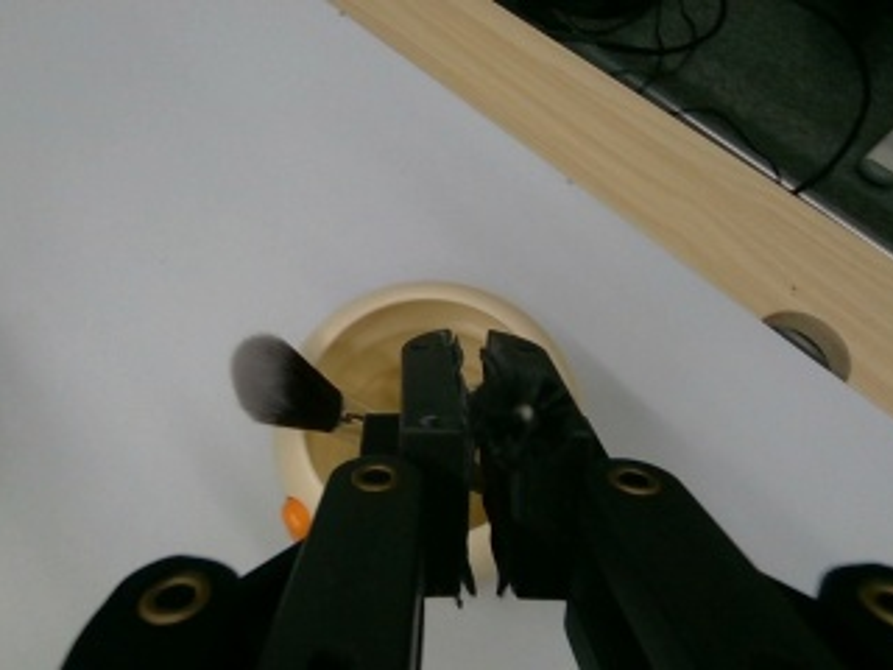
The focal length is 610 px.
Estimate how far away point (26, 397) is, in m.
0.309
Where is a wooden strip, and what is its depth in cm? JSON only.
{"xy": [782, 258], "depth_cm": 33.9}
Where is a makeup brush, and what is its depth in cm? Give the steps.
Pixel: (291, 397)
Endpoints: (235, 350), (330, 432)
Size in the image = sqrt((330 - 235)^2 + (432 - 350)^2) = 125 px
True size ≈ 3.7 cm
Distance from the camera = focal length * true size / size in the image = 610 * 3.7 / 125 = 18.1 cm
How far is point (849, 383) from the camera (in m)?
0.307
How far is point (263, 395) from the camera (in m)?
0.166
